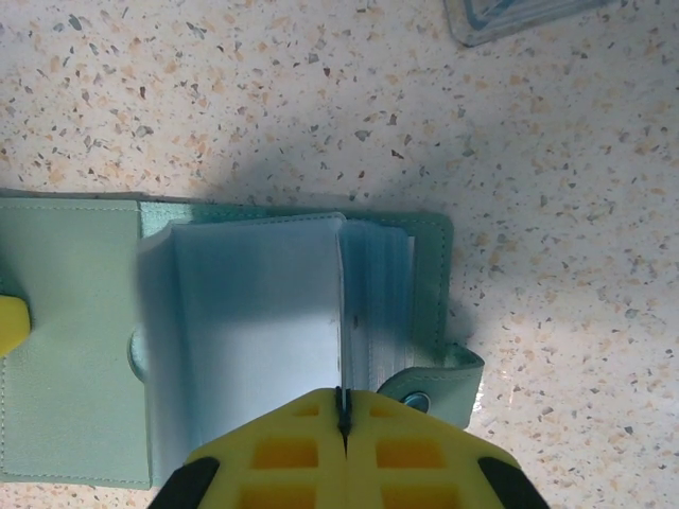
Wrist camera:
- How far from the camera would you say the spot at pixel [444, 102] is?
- 12 centimeters
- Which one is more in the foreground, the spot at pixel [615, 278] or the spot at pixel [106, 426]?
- the spot at pixel [615, 278]
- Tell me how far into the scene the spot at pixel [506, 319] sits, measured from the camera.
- 13 centimeters
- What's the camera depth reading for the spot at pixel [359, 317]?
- 13 centimeters
